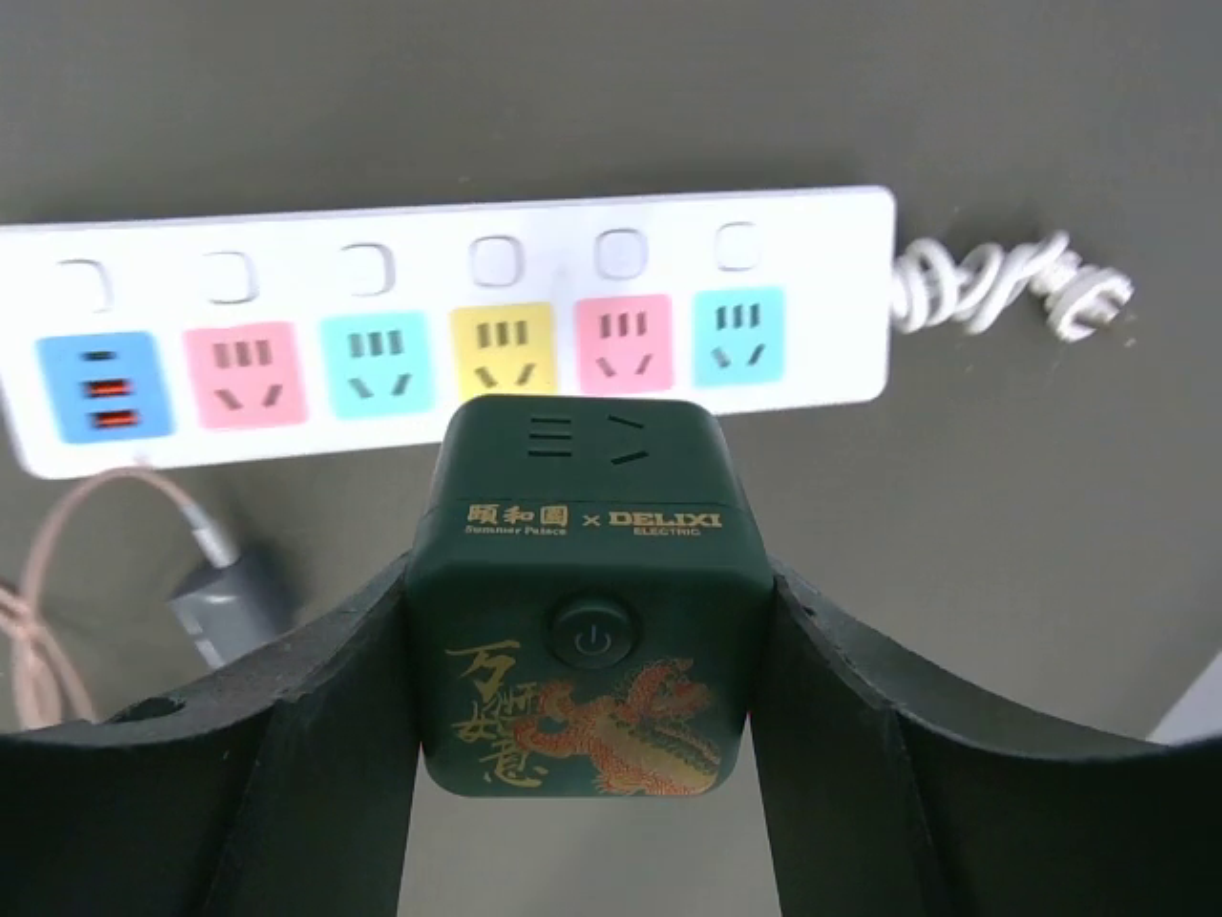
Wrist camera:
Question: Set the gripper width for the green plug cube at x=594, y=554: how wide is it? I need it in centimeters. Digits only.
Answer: 5.5

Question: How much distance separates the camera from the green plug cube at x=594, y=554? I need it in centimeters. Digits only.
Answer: 11.0

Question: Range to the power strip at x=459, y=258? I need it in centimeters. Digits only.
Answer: 24.2

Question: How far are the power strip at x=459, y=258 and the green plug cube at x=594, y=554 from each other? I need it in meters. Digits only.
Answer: 0.162

